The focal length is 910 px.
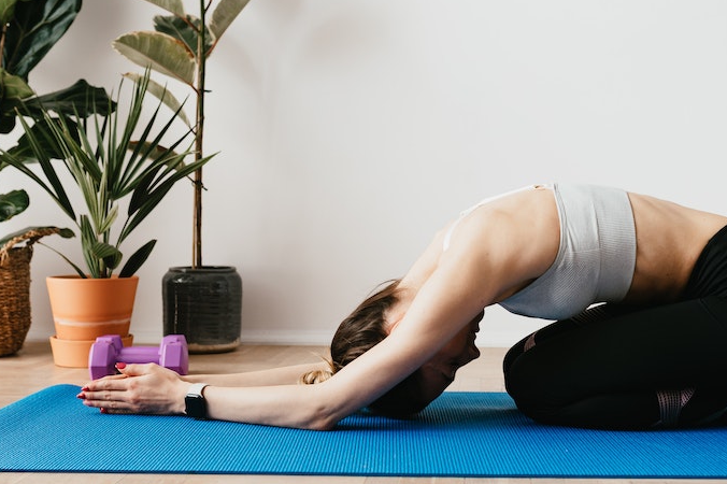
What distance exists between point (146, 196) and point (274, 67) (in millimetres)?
829

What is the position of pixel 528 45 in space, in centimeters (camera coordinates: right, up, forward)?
(64, 76, 352)

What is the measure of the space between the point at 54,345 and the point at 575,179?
78.5 inches

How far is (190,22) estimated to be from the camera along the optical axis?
338 cm

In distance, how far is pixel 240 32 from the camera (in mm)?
3623

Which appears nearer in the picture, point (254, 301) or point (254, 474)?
point (254, 474)

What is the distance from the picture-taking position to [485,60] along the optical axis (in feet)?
11.6

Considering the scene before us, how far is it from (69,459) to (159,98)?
6.56 ft

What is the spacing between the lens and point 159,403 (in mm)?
1939

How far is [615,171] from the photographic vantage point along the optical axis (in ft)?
11.5

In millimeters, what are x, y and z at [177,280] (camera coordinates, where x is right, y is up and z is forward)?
(-678, -139, 3323)

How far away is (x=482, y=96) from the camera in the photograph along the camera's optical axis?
11.6ft

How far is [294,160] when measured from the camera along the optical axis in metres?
3.61

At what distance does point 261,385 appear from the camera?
2115 mm

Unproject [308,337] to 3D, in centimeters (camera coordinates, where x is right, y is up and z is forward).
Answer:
(-22, -38, 360)

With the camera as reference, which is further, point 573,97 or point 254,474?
point 573,97

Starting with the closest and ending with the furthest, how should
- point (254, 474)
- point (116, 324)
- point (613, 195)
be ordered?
point (254, 474), point (613, 195), point (116, 324)

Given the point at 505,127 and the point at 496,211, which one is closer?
the point at 496,211

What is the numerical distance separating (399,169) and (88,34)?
1375 millimetres

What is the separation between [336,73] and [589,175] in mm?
1069

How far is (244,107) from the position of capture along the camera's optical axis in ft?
11.9

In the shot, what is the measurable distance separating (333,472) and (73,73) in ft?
8.70

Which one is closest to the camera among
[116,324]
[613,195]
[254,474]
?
[254,474]
